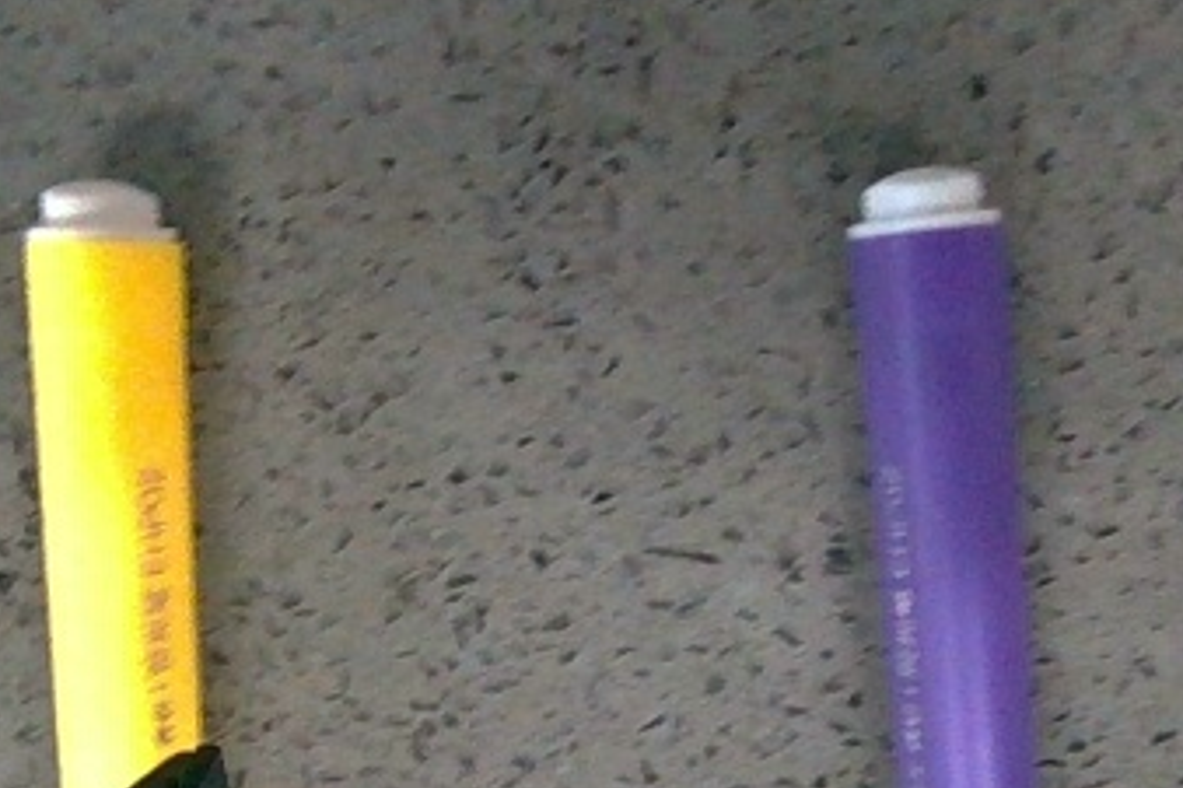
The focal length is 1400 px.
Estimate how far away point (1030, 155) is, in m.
0.145
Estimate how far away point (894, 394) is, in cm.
14.1
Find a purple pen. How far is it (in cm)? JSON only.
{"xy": [950, 702], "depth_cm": 14.4}
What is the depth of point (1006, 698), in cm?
14.4
